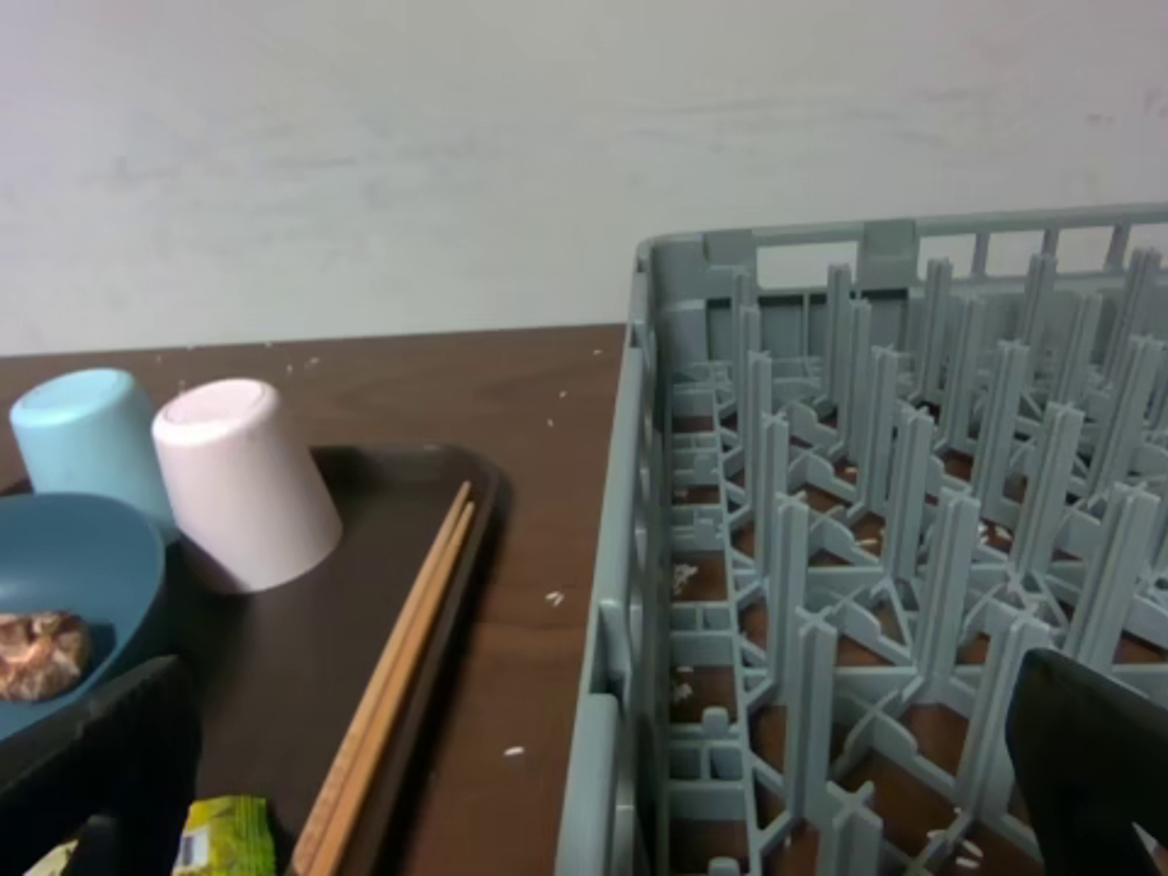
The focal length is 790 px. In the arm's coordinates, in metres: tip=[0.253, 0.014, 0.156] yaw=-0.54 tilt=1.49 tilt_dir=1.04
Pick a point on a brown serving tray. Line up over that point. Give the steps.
Brown serving tray: at (278, 646)
Where the gripper would land: below the picture
Gap right in the picture: about -0.164 m
Gap up in the picture: about 0.186 m
Picture right, in the arm's axes = (cos(yaw), sin(yaw)) = (cos(-0.54), sin(-0.54)) = (0.858, -0.514)
Picture up, in the arm's axes = (-sin(yaw), cos(yaw)) = (0.514, 0.858)
Move = gap right * picture right + gap up * picture up = -0.164 * (0.858, -0.514) + 0.186 * (0.514, 0.858) = (-0.045, 0.244) m
Target = tip + move = (0.253, 0.014) + (-0.045, 0.244) = (0.208, 0.258) m
Length of the move = sqrt((-0.045)^2 + 0.244^2) = 0.248 m
Lined up before moving (within 0.02 m)? 0.248 >= 0.02, so no
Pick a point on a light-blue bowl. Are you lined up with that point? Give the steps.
Light-blue bowl: at (23, 551)
Where the gripper would land: below the picture
Gap right in the picture: about -0.294 m
Gap up in the picture: about 0.226 m
Picture right, in the arm's axes = (cos(yaw), sin(yaw)) = (cos(-0.54), sin(-0.54)) = (0.858, -0.514)
Picture up, in the arm's axes = (-sin(yaw), cos(yaw)) = (0.514, 0.858)
Move = gap right * picture right + gap up * picture up = -0.294 * (0.858, -0.514) + 0.226 * (0.514, 0.858) = (-0.136, 0.345) m
Target = tip + move = (0.253, 0.014) + (-0.136, 0.345) = (0.117, 0.359) m
Length of the move = sqrt((-0.136)^2 + 0.345^2) = 0.371 m
Lined up (within 0.02 m)? 0.371 >= 0.02, so no
